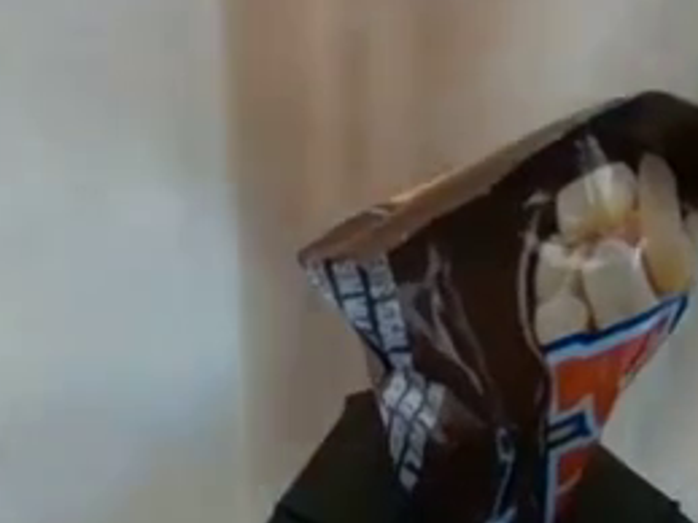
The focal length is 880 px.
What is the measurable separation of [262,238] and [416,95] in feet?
0.084

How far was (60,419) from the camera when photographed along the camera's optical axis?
0.395ft

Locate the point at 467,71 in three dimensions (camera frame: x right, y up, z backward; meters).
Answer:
(0.013, 0.021, -0.099)

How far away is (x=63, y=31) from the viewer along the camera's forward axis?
87 mm

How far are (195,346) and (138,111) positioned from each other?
0.036 meters

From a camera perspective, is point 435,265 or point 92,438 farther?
point 92,438

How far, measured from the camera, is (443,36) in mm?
96

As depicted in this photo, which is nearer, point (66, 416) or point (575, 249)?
point (575, 249)

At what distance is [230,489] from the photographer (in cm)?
13.8

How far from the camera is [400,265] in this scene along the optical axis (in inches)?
2.54

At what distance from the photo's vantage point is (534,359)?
6.3 centimetres

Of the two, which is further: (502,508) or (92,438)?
(92,438)

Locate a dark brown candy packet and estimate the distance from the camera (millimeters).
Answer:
(543,378), 63 millimeters

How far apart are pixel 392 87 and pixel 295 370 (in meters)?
0.045

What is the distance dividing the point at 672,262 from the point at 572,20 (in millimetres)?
46

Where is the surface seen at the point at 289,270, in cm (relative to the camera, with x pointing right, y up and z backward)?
(-0.8, -0.1, -11.3)

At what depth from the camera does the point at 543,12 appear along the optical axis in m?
0.097

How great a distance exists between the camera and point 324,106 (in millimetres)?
98
